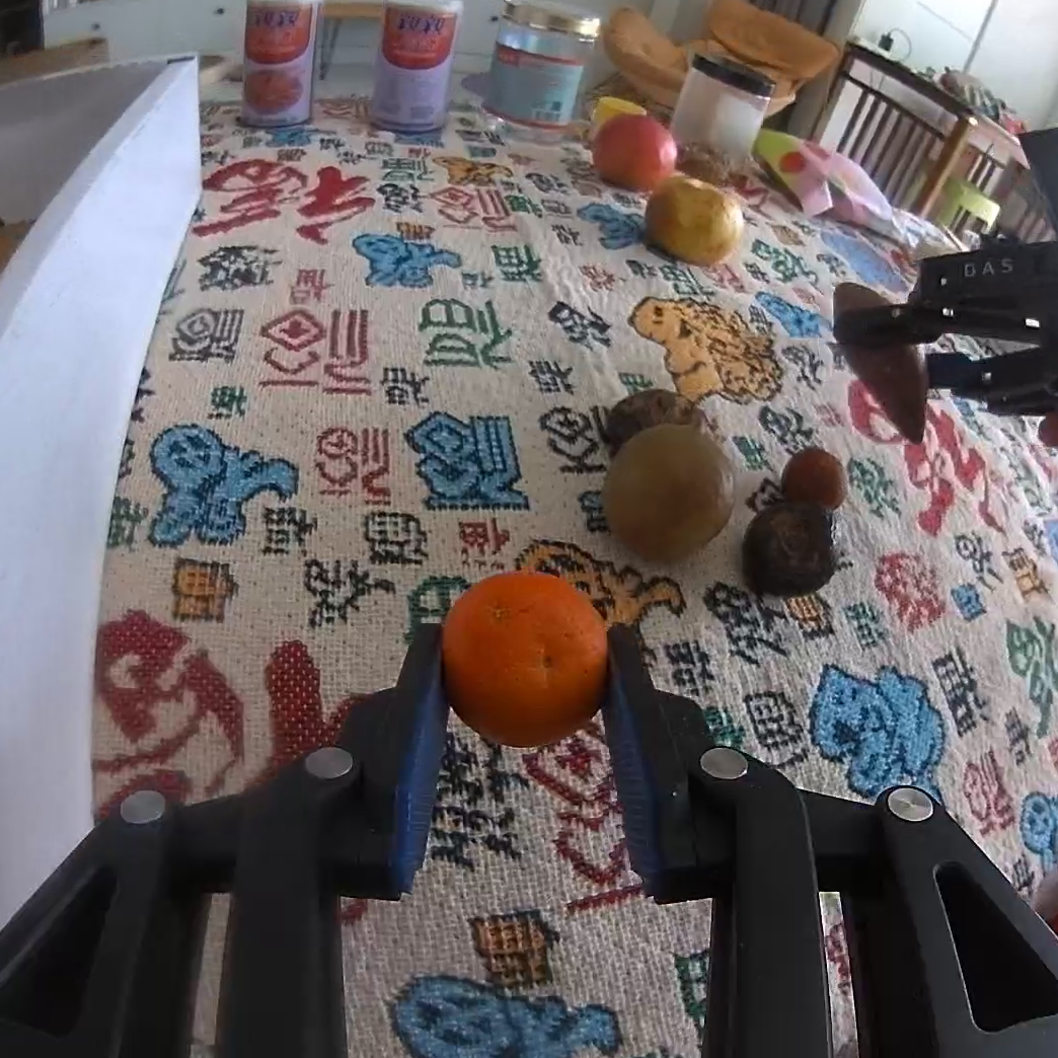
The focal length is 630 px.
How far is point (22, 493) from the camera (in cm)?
12.3
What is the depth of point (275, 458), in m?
0.23
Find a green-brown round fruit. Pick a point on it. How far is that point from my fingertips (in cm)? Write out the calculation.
Where the fingertips would meet: pixel (519, 646), depth ≈ 13.1 cm
Green-brown round fruit: pixel (671, 482), depth ≈ 21.0 cm
Ahead = object depth - fingertip depth = 21.0 - 13.1 = 7.9 cm
Right of the fingertips ≈ 5.2 cm
Down from the fingertips ≈ -3.5 cm
Total distance = √(ahead² + right² + down²) = √(7.9² + 5.2² + (-3.5)²) = 10.1 cm
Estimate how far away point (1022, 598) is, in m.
0.27
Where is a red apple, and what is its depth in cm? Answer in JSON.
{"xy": [631, 148], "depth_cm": 43.2}
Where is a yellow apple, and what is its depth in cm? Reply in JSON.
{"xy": [693, 217], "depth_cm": 37.4}
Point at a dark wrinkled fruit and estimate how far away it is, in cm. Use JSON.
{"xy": [789, 555], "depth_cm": 22.3}
